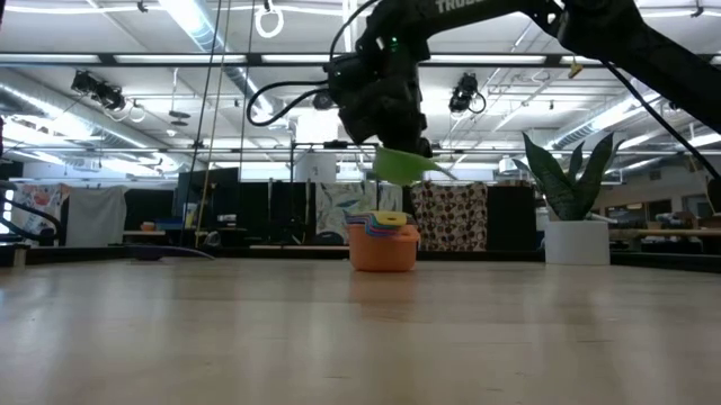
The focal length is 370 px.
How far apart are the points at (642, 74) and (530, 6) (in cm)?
16.6
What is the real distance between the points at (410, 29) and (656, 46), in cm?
29.2
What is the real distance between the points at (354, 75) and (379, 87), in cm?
12.3
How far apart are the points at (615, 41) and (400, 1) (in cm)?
27.3
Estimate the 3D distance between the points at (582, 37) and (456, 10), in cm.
16.2
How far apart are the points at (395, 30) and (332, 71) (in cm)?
10.5
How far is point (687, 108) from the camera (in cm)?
42.4
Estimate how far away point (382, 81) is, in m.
0.423
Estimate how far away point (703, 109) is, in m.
0.406
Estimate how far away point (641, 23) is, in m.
0.421
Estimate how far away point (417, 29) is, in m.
0.525
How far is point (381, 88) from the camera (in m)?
0.420
